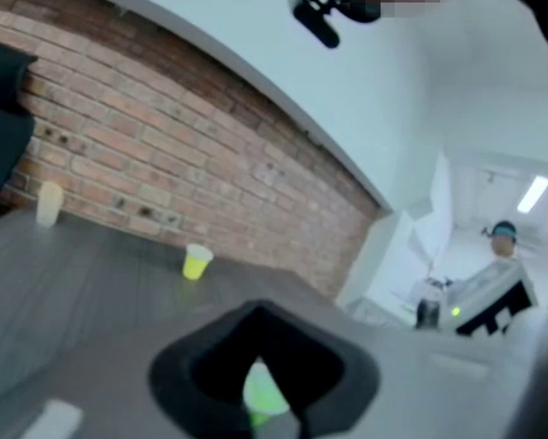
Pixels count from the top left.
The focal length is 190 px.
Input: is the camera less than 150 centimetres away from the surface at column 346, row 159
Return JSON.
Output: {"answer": true}
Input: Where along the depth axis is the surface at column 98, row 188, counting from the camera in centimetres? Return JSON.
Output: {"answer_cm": 43.2}
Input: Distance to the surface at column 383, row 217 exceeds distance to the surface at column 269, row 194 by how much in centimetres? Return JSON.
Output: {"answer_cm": 61.8}
